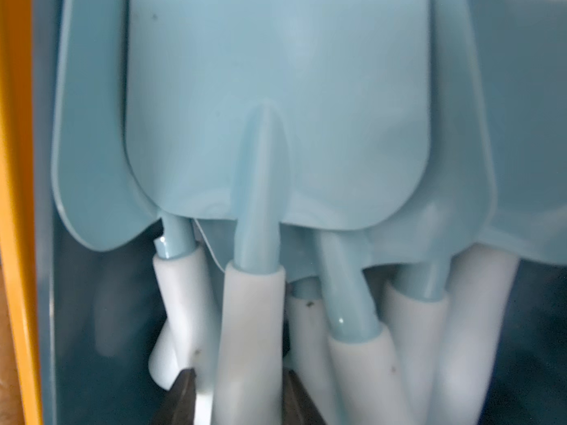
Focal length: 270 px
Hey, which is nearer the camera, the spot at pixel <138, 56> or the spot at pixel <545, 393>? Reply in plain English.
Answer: For the spot at pixel <138, 56> versus the spot at pixel <545, 393>, closer to the camera is the spot at pixel <138, 56>.
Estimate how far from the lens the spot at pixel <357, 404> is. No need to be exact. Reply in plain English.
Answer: The distance from the camera to the spot at pixel <357, 404> is 8 centimeters.
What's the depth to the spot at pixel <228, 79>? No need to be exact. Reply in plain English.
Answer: The estimated depth of the spot at pixel <228, 79> from the camera is 7 centimeters.
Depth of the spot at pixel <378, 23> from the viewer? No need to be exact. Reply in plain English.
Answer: The range from the camera to the spot at pixel <378, 23> is 7 centimeters.
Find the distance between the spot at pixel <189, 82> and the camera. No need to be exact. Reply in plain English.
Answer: The picture puts the spot at pixel <189, 82> at a depth of 7 centimeters.
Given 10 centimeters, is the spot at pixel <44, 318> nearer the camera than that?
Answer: yes
